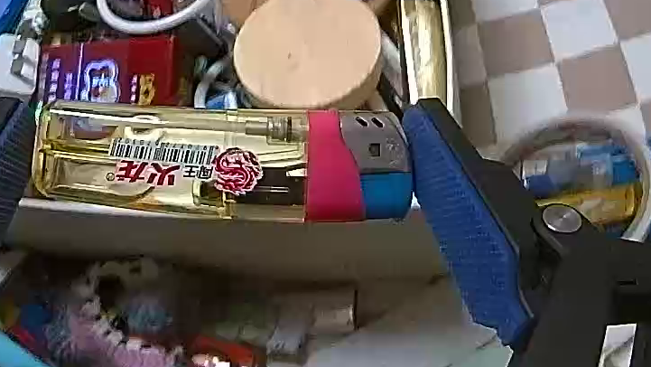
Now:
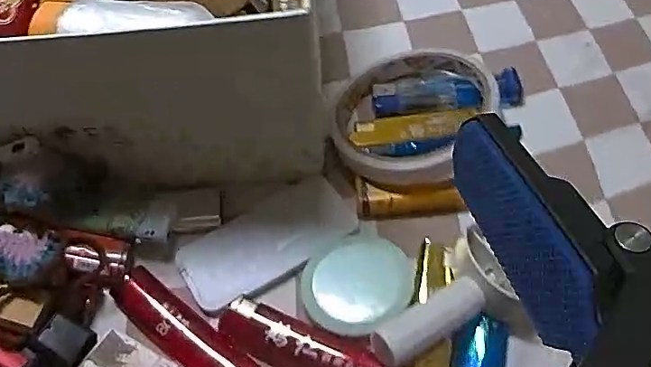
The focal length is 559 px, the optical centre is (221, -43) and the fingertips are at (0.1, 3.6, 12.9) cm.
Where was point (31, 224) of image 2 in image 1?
[157, 342]
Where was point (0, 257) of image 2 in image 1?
out of view
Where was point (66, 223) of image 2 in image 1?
[194, 334]
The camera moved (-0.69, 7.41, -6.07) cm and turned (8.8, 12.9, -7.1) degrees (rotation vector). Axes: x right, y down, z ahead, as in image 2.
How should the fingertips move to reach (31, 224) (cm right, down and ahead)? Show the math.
Same point in image 1: (157, 342)
Lens distortion: too large to triangulate
Depth by eye ≈ 23.5 cm
Right of the camera ≈ -9.1 cm
Down from the camera ≈ 12.8 cm
From the fingertips = (right, down, depth) − fingertips = (-9.1, 12.8, 23.5) − (0.1, 3.6, 12.9) = (-9.2, 9.2, 10.6) cm
Would closing now pinch that exact spot? no
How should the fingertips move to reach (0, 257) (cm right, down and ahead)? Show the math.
Same point in image 1: out of view, so can't triangulate
Depth by eye ≈ 21.3 cm
Right of the camera ≈ -10.0 cm
Down from the camera ≈ 13.6 cm
From the fingertips = (right, down, depth) − fingertips = (-10.0, 13.6, 21.3) − (0.1, 3.6, 12.9) = (-10.1, 10.0, 8.4) cm
Would closing now pinch that exact spot? no
